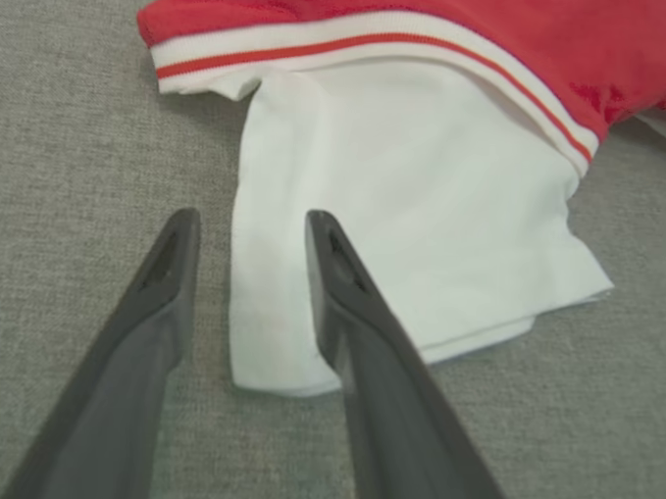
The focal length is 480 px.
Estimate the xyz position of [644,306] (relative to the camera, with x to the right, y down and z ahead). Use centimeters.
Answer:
(10.3, 1.8, 18.1)

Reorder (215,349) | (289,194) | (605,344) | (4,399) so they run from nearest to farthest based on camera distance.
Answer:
(4,399) < (215,349) < (289,194) < (605,344)

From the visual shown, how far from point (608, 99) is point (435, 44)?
74mm

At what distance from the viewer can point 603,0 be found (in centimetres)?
18.4

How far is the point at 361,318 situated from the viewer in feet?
0.28

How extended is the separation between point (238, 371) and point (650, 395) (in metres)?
0.13

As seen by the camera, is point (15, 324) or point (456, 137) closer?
point (15, 324)

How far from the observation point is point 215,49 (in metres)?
0.14

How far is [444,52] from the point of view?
0.514 ft

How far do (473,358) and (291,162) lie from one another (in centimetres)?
7.8

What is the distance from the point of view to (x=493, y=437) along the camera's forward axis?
0.463 feet

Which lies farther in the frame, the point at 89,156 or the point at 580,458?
the point at 580,458

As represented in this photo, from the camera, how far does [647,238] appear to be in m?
0.20

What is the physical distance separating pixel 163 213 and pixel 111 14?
0.09 metres

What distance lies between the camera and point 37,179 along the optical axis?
0.12m

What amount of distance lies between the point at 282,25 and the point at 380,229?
0.233ft

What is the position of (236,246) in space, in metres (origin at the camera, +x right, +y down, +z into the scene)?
(-0.027, -0.001, 0.133)

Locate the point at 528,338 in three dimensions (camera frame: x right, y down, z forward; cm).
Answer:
(5.7, 2.6, 15.9)

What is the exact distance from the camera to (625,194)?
20.5 centimetres

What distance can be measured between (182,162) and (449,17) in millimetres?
99

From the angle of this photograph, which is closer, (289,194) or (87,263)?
(87,263)

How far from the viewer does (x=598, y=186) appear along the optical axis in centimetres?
20.1

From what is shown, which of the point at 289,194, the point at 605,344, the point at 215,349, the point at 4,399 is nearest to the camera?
the point at 4,399
